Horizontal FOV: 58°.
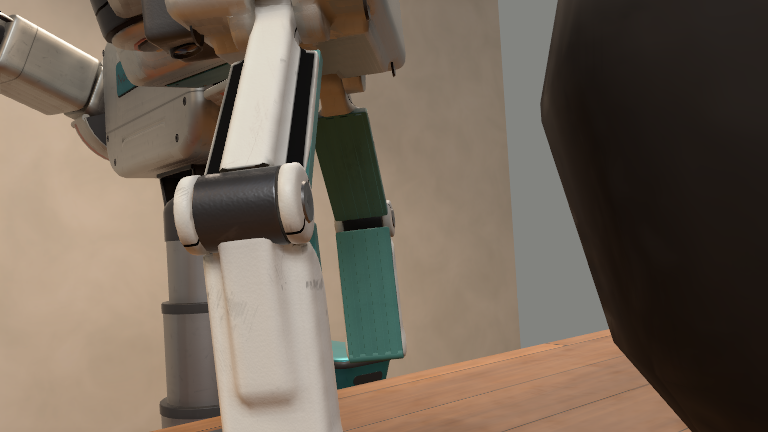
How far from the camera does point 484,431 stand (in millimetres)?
544

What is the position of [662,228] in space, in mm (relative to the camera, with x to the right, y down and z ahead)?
(80, 4, 199)

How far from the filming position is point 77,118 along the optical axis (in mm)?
1278

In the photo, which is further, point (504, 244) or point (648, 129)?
point (504, 244)

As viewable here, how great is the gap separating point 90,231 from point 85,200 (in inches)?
5.75

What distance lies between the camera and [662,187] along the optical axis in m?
0.19

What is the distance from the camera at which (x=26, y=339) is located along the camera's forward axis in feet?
9.94

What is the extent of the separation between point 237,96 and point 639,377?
0.64 meters

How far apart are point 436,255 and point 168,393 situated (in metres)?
3.53

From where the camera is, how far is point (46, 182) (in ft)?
10.23

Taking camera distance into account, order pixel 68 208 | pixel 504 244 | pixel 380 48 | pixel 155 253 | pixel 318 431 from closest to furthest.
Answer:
1. pixel 318 431
2. pixel 380 48
3. pixel 68 208
4. pixel 155 253
5. pixel 504 244

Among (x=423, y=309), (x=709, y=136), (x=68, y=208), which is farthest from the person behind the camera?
(x=423, y=309)

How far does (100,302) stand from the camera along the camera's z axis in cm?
323.0

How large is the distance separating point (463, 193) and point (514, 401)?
414.5cm

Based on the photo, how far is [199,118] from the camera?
0.94 meters

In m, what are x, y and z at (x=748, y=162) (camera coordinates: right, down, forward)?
(0.088, -0.013, 0.167)

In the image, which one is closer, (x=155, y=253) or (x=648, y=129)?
(x=648, y=129)

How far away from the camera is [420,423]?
0.58m

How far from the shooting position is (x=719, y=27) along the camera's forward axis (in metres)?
0.16

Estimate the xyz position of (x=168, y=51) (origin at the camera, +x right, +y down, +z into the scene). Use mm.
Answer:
(-74, -57, 237)

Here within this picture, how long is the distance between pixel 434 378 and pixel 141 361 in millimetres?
2899

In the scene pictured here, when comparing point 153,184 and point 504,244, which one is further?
point 504,244
